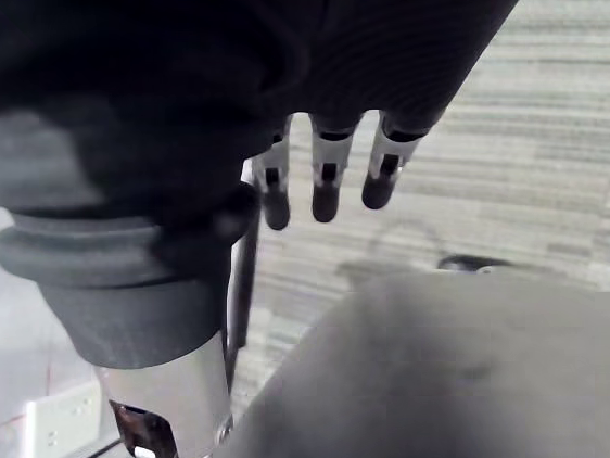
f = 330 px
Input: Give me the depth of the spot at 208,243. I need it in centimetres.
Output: 6.0 centimetres
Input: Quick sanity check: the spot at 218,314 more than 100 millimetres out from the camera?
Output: No
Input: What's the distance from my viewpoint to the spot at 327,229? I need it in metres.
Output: 0.613 metres
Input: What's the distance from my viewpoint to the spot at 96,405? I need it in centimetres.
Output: 40.4 centimetres
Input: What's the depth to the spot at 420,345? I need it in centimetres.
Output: 13.1 centimetres
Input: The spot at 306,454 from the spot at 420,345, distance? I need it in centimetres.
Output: 6.5 centimetres
